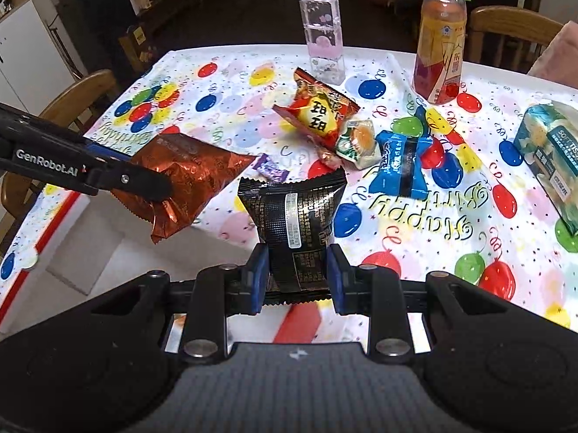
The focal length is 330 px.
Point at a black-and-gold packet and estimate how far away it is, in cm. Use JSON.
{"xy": [294, 218], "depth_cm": 14.2}
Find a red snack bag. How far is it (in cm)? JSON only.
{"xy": [318, 109], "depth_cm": 39.6}
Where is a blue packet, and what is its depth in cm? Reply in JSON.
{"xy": [402, 161], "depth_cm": 36.2}
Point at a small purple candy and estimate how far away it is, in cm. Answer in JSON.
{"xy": [269, 168], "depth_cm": 40.5}
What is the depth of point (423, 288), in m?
0.087
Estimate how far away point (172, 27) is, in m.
2.622
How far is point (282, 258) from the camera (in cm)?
14.2
